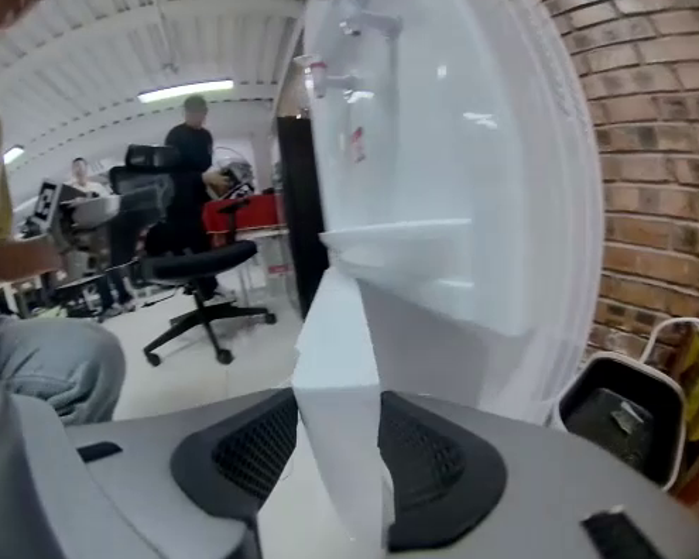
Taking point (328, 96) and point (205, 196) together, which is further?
point (205, 196)

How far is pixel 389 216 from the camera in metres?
0.21

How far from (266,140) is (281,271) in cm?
282.2

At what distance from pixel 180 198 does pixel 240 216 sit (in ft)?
1.25

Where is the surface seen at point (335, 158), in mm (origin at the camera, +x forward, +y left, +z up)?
(282, 20, 174)

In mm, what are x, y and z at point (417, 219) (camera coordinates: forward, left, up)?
(168, -56, 50)

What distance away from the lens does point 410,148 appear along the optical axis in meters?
0.16

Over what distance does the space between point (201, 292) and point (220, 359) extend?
32.9cm

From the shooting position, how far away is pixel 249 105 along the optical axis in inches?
105.67

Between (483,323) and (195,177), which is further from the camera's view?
(195,177)

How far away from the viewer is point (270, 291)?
1.61m

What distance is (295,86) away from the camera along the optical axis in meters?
1.66

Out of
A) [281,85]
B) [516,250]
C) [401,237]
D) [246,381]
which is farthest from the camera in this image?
[281,85]

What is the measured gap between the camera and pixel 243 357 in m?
0.81

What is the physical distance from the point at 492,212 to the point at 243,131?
3987 millimetres

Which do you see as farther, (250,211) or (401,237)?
(250,211)

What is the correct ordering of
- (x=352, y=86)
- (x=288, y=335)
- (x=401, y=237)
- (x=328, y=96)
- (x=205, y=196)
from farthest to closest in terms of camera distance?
(x=205, y=196) > (x=288, y=335) > (x=328, y=96) > (x=352, y=86) > (x=401, y=237)

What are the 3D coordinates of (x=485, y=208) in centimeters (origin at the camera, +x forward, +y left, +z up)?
(9.0, -6.5, 3.4)

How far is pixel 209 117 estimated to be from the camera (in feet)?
8.06

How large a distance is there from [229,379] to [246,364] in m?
0.10

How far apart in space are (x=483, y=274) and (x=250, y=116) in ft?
13.50

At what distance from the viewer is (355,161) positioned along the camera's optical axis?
25.1 cm

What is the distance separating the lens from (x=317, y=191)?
1.01 metres
